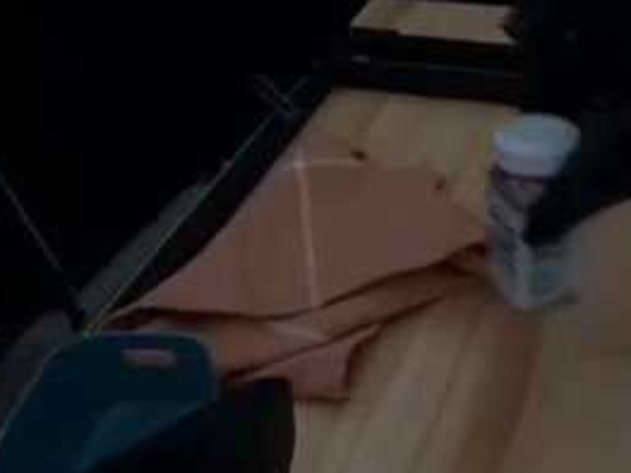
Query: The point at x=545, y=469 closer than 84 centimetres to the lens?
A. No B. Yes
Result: B
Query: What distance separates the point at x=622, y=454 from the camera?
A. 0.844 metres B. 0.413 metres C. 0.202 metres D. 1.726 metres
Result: B
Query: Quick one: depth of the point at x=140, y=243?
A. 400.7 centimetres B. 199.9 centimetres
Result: B
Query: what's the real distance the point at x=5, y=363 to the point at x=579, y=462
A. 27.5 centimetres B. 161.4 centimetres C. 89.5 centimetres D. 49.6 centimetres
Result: B
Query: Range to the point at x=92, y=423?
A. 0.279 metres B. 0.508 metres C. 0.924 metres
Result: B
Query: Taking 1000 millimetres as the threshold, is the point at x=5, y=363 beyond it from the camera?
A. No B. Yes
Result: B
